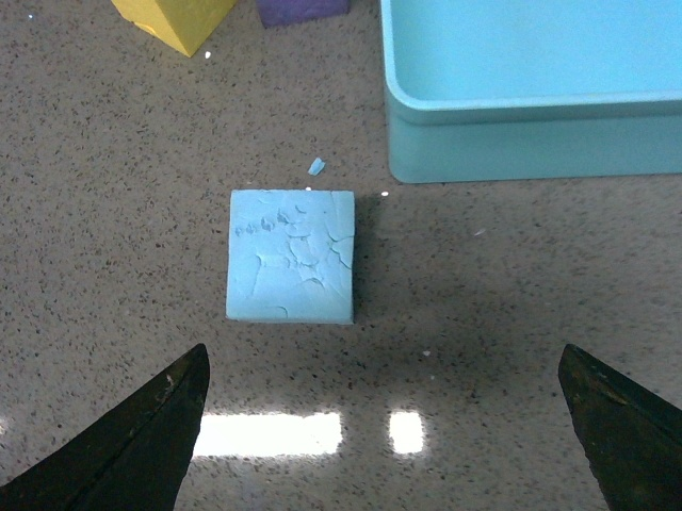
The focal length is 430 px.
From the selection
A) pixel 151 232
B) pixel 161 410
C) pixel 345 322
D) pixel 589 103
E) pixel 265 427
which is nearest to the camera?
pixel 161 410

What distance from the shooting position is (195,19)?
0.861ft

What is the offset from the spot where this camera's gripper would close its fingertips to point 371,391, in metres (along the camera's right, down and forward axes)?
(0.008, 0.049, 0.132)

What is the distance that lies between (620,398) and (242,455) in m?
0.20

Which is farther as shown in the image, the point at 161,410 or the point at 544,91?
the point at 544,91

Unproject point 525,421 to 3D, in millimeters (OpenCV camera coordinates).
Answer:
(99, 86, 226)

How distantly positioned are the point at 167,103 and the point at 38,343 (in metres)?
0.17

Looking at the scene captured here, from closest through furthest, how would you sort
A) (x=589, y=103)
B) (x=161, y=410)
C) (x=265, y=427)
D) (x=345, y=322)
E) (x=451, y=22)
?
(x=161, y=410) → (x=589, y=103) → (x=345, y=322) → (x=265, y=427) → (x=451, y=22)

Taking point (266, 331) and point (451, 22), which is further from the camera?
point (451, 22)

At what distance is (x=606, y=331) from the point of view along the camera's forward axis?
233 mm

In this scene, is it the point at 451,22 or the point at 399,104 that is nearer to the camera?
the point at 399,104

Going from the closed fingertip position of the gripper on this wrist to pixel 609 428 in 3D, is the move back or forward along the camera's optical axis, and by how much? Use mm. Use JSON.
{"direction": "back", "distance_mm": 17}

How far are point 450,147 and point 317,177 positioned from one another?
0.297 feet

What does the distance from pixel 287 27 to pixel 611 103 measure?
0.687 feet

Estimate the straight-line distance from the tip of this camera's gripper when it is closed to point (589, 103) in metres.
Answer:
0.12

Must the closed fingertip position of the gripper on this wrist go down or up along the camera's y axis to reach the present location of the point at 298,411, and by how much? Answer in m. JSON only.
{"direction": "down", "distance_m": 0.060}

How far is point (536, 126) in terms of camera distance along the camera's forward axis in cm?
17.2

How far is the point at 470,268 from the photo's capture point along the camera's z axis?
9.58 inches

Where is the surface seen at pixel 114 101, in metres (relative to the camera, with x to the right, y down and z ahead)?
(-0.148, -0.104, 0.274)

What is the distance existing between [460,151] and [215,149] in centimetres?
15.0

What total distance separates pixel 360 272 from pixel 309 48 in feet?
0.50

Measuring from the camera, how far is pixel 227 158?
10.34 inches

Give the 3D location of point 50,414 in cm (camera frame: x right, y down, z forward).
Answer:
(-16.3, 8.7, 23.6)

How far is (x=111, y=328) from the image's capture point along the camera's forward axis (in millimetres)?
244

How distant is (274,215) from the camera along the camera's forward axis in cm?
19.5

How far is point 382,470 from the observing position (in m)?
0.22

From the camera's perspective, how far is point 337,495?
8.77 inches
